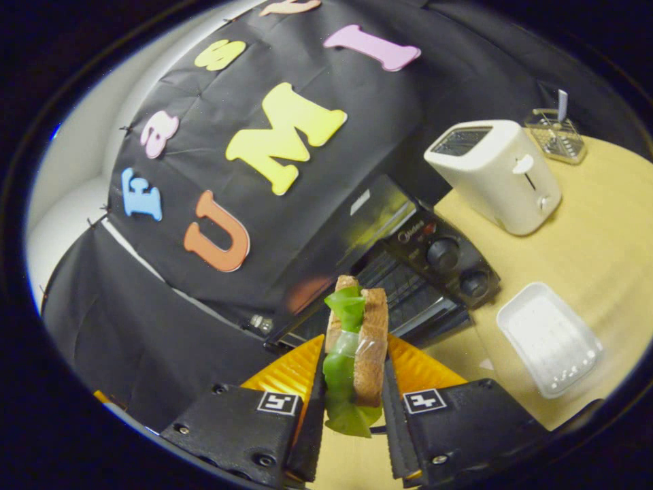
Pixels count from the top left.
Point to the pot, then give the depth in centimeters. Not in this picture
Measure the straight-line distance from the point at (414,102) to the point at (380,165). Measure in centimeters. Roughly 24.9 cm
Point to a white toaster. (495,173)
